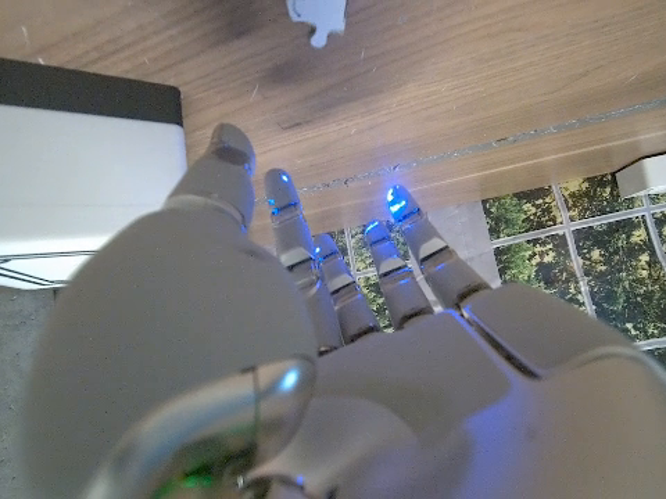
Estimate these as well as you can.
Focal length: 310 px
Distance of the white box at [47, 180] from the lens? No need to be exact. 16 centimetres
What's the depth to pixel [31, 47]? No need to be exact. 15 centimetres
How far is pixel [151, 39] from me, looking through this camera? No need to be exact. 16 centimetres
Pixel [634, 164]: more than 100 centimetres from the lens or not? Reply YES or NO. NO
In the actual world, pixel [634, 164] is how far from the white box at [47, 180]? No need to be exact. 67 centimetres
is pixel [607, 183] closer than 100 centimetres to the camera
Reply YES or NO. YES
